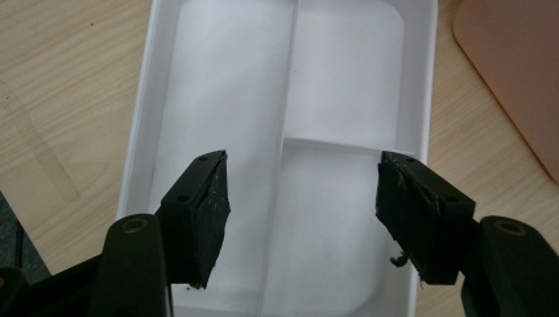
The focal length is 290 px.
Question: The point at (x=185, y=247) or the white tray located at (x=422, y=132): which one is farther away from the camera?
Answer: the white tray located at (x=422, y=132)

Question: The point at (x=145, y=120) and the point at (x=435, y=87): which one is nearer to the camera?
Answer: the point at (x=145, y=120)

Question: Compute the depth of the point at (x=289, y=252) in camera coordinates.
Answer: 17.5 centimetres

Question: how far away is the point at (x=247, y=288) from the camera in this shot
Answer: 17.2 centimetres

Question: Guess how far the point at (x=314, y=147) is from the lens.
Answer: 18.1 centimetres

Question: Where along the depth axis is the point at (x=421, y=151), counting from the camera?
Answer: 16.1 centimetres

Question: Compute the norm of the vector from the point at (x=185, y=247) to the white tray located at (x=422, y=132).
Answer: 14.4 centimetres

